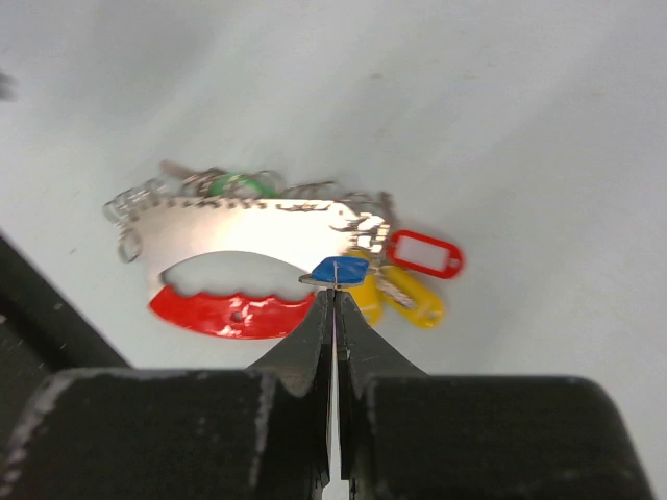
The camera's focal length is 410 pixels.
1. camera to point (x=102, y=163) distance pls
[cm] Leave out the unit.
27.7
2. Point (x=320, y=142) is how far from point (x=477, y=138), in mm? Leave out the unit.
98
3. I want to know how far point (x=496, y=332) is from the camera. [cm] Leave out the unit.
24.4
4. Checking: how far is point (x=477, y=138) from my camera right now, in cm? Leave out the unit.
25.1
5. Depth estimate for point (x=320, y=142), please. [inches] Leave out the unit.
10.3
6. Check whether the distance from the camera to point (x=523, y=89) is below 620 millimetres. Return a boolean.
True
